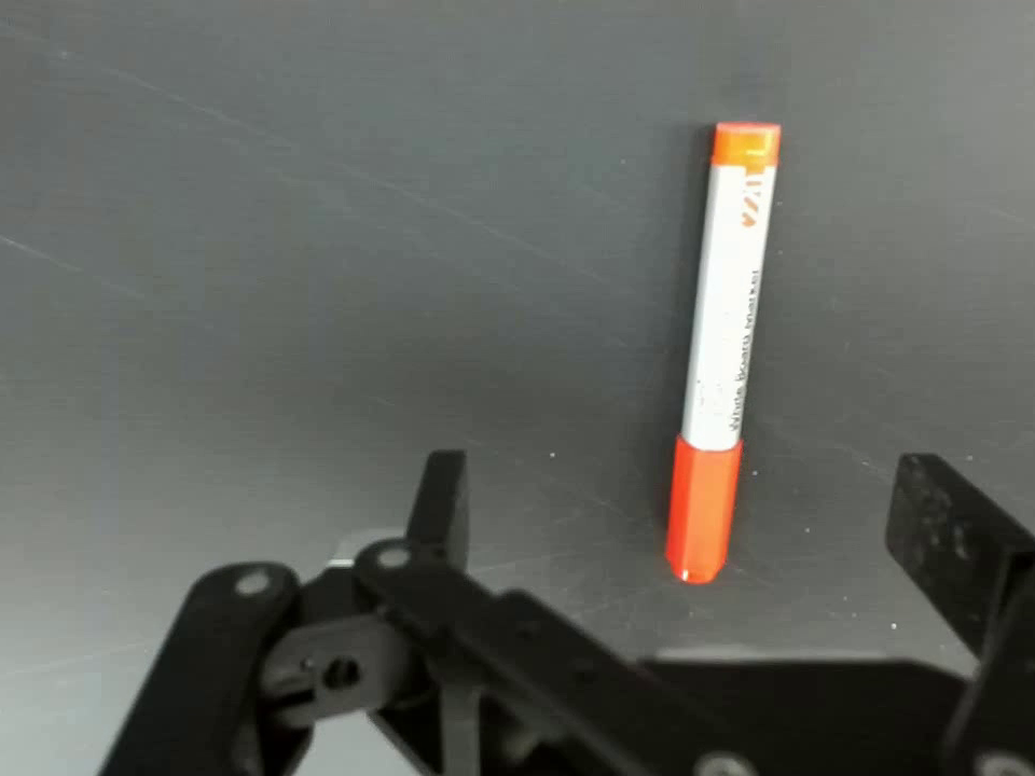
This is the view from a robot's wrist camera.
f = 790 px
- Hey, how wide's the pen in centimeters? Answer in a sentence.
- From the image, the width of the pen is estimated at 1.7 cm.
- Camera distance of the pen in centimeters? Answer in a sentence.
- The range from the camera to the pen is 21.9 cm.
